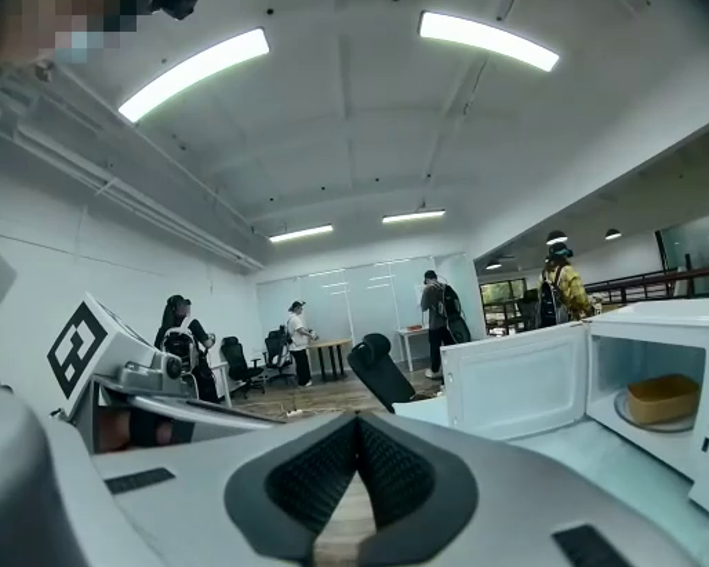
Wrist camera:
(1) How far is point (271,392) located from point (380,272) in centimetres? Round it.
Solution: About 341 cm, straight-line.
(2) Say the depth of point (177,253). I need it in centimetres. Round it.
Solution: Maybe 283 cm.
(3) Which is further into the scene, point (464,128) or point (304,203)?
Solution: Point (304,203), by depth.
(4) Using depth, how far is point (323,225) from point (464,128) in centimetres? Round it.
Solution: The distance is about 291 cm.
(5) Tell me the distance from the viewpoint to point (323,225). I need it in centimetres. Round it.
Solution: Looks like 379 cm.
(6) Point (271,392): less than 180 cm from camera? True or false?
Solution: False.
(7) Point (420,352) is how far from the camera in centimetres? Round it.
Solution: 420 cm from the camera.
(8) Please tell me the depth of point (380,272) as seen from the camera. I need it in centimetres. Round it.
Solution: Approximately 478 cm.
